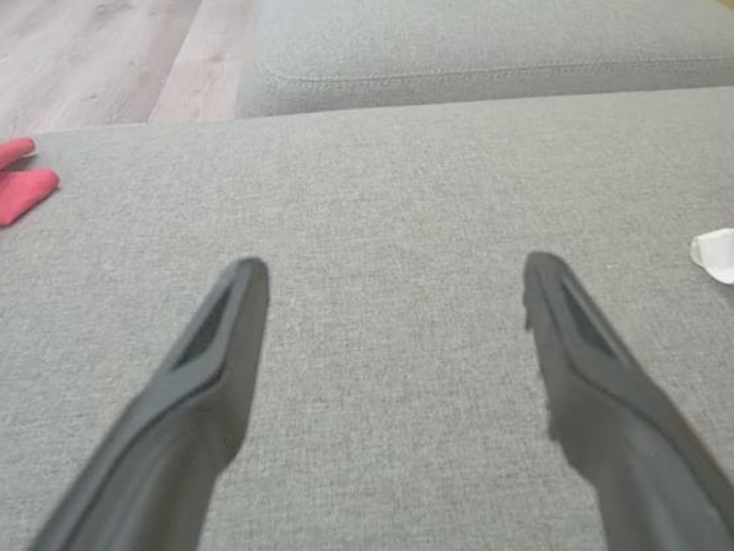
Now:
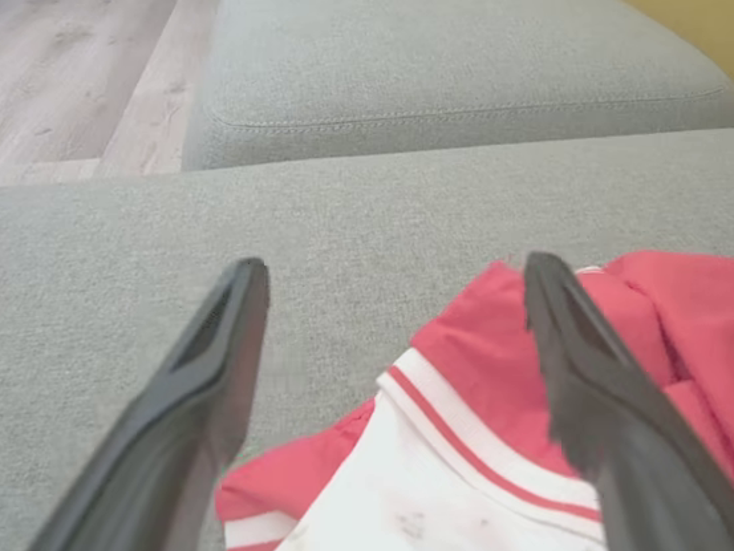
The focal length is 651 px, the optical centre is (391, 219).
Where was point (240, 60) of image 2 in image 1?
[292, 20]
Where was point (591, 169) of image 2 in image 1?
[635, 114]
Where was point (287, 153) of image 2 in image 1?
[338, 106]
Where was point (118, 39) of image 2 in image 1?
[158, 10]
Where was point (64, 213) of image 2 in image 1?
[144, 147]
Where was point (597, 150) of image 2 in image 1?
[641, 99]
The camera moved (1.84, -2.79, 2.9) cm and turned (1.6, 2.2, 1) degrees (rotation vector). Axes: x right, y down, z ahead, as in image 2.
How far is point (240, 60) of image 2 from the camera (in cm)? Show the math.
Match in image 1: (292, 20)
Lens distortion: small
Without the rotation = (292, 20) rotated by (-1.6, -2.2, -1) degrees = (264, 40)
Disparity in x = 264 - 240 = 24 px
Pixels from centre = 264 - 391 = -127 px
Depth = (focal length · move right - pixels from centre · move ahead) / disparity = (651 · 1.84 - (-127) · 2.9) / 24 = (1197.84 - (-368.3)) / 24 = 1566.14 / 24 = 65.3 cm
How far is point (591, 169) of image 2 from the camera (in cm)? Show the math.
Match in image 1: (635, 114)
Lens distortion: small
Without the rotation = (635, 114) rotated by (-1.6, -2.2, -1) degrees = (604, 130)
Disparity in y = 130 - 169 = -39 px
Pixels from centre = 130 - 219 = -89 px
Depth = (focal length · move down - pixels from centre · move ahead) / disparity = (651 · (-2.79) - (-89) · 2.9) / (-39) = (-1816.29 - (-258.1)) / (-39) = -1558.19 / (-39) = 40.0 cm
